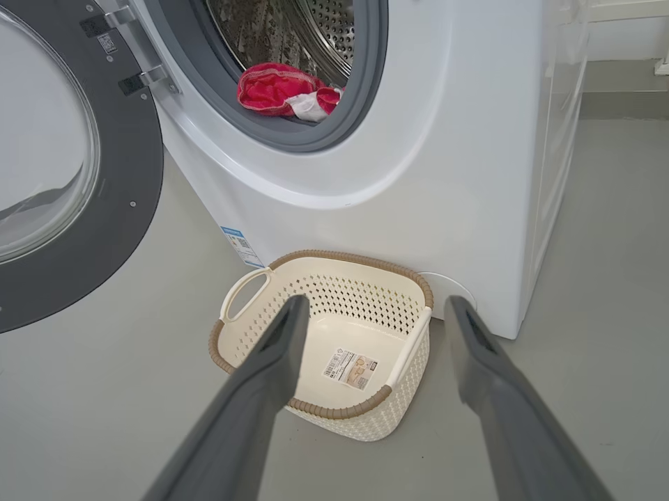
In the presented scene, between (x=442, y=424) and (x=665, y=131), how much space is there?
2.719 ft

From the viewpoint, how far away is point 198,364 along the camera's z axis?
633 millimetres

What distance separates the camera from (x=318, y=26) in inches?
23.32

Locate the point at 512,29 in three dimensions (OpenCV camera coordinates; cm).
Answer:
(12.2, -15.2, 22.1)

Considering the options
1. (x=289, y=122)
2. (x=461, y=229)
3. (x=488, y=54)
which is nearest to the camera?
(x=488, y=54)

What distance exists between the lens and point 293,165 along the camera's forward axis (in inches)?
19.07

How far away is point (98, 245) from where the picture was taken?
496 mm

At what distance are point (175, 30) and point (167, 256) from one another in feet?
2.125

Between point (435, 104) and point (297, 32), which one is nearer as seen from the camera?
point (435, 104)

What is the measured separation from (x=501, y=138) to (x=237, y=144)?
37.9 cm

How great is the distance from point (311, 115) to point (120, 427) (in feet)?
1.916

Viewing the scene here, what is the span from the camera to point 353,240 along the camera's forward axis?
496 mm

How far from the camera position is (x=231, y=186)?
574 mm

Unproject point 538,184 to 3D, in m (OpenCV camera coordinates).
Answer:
(0.189, -0.062, 0.300)

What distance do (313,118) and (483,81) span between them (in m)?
0.268

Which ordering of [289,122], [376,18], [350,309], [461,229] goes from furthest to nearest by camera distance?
[350,309]
[289,122]
[461,229]
[376,18]

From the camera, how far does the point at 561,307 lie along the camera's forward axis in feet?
1.583

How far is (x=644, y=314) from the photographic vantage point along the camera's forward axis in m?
0.432

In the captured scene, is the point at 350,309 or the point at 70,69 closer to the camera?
the point at 70,69

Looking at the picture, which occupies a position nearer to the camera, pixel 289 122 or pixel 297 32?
pixel 289 122

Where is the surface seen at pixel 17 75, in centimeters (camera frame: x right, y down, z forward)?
(-36.4, -20.1, 40.6)

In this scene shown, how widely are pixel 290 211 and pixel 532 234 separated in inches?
13.29

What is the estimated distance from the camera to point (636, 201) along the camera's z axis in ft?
1.907
